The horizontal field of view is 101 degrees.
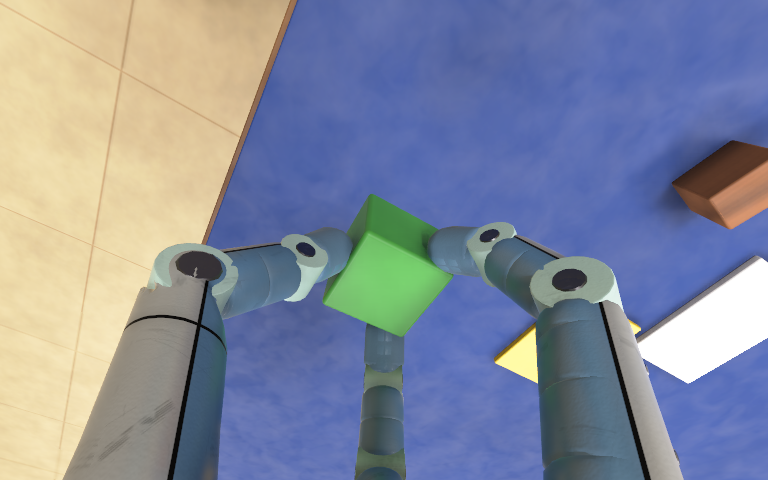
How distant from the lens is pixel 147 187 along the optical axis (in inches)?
43.54

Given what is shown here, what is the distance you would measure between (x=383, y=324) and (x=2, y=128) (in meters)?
1.56

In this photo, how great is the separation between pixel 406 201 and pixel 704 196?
0.763 feet

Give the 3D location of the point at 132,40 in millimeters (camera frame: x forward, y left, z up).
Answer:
(890, 706, 560)

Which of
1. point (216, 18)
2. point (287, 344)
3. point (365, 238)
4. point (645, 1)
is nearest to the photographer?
point (365, 238)

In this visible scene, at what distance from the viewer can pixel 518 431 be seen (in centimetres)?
46.5

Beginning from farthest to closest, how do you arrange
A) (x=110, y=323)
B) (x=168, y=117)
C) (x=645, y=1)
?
(x=110, y=323) → (x=168, y=117) → (x=645, y=1)

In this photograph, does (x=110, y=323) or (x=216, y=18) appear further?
(x=110, y=323)

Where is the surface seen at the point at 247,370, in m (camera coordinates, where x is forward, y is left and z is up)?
(0.413, 0.178, -0.170)

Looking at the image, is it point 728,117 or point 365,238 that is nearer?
point 365,238

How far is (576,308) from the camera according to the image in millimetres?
66

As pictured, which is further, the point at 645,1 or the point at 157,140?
the point at 157,140

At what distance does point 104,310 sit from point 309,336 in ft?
5.06

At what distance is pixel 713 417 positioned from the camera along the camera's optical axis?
0.44 m

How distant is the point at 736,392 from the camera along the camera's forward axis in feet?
1.34

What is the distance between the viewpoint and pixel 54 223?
46.71 inches

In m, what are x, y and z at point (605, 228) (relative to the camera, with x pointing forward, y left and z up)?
(0.300, -0.209, 0.011)

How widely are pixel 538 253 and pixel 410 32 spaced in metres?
0.21

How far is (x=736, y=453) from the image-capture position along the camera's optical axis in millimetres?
478

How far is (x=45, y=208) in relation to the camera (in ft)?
3.79

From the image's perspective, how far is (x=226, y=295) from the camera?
0.245ft

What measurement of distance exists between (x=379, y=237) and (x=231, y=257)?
51 millimetres

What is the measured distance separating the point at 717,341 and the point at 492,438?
1.000 ft
